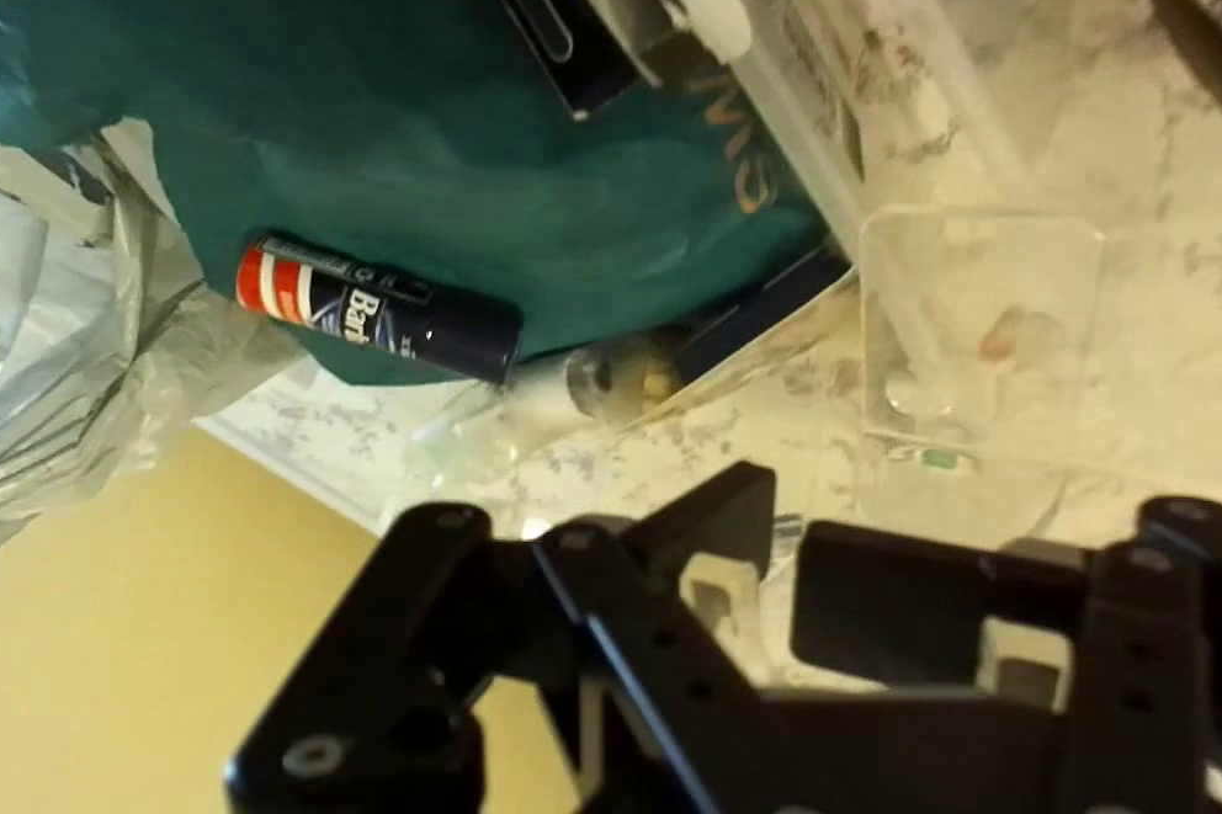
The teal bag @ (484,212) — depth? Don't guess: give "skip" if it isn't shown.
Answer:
approx. 35.2 centimetres
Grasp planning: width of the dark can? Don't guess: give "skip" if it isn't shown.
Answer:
approx. 3.6 centimetres
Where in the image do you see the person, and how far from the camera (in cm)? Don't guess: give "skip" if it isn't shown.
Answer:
skip
